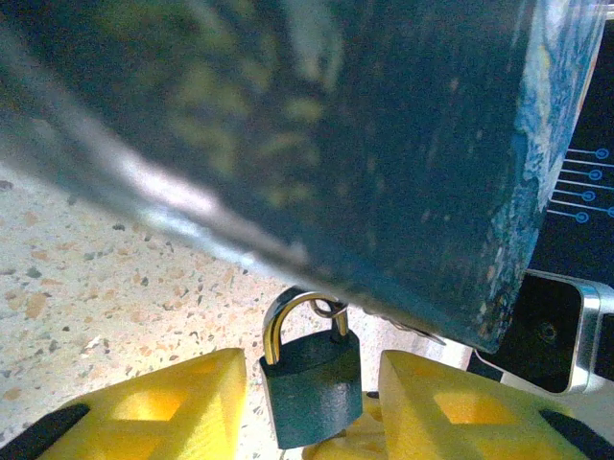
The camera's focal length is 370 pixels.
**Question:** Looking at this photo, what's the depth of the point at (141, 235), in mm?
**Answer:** 94 millimeters

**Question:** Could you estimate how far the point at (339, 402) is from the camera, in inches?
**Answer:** 3.5 inches

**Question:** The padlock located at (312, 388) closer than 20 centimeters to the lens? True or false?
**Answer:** true

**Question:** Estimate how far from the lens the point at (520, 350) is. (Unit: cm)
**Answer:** 14.7 centimeters

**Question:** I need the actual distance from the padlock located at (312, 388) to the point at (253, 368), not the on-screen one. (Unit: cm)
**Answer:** 6.8 centimeters

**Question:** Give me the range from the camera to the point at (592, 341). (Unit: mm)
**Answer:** 129 millimeters

